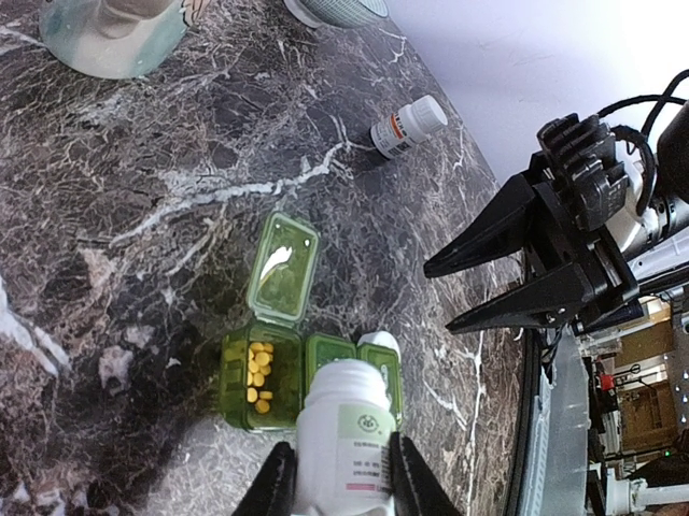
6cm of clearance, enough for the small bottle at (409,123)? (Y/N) Y.
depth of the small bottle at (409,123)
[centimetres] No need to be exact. 27cm.
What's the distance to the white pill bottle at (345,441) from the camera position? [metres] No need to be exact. 0.08m.
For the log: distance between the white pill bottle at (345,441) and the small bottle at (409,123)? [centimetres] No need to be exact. 25cm.
